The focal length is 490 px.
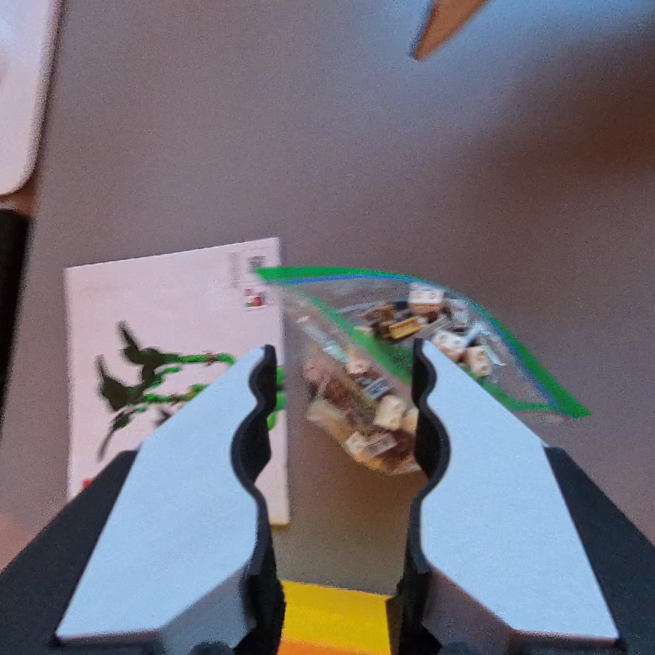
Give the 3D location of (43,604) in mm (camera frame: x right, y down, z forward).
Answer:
(-39, 38, 64)

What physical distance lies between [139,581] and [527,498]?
6.2 centimetres

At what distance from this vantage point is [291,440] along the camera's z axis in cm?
32.4

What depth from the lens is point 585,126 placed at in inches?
11.98

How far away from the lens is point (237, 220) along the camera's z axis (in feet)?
1.197

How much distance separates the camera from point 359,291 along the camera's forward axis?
0.232 metres

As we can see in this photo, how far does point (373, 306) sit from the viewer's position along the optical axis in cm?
23.9

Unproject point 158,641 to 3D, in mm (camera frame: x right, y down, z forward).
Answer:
(-22, 41, 59)

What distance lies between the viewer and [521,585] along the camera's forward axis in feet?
0.206

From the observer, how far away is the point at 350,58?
0.358 metres

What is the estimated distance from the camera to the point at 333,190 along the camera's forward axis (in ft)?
1.137

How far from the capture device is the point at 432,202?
0.325 m

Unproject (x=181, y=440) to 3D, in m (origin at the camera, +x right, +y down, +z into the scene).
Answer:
(-0.029, 0.023, 0.095)
